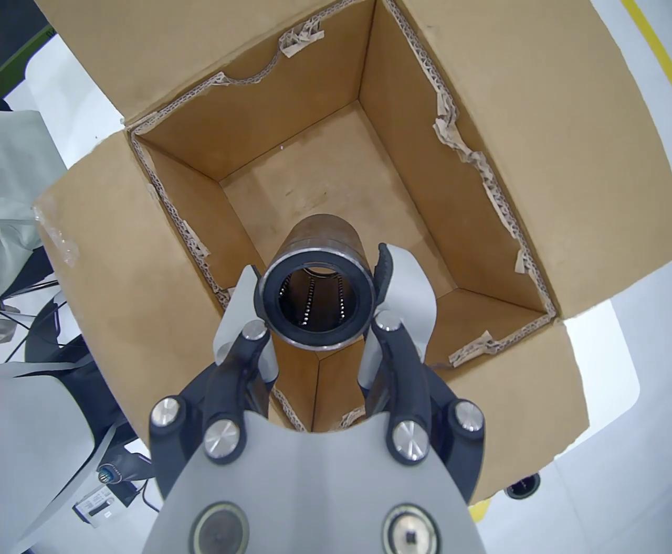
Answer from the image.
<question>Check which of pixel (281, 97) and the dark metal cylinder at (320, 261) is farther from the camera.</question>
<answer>Pixel (281, 97)</answer>
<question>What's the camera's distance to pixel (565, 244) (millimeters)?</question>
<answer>174 mm</answer>
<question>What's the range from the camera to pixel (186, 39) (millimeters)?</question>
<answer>166 mm</answer>
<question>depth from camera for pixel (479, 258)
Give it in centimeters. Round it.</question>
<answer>25 cm</answer>
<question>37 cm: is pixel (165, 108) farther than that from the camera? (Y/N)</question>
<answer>N</answer>
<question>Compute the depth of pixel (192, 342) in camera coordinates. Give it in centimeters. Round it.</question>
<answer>19 cm</answer>
